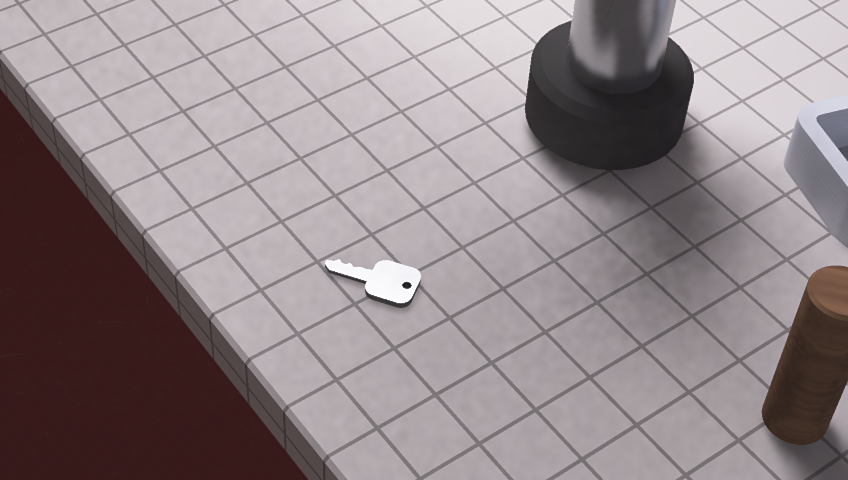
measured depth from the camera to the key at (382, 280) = 600 mm
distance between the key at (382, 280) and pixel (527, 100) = 119 mm
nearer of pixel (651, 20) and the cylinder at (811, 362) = The cylinder at (811, 362)
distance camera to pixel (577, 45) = 630 mm
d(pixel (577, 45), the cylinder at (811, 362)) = 180 mm
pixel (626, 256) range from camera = 619 mm
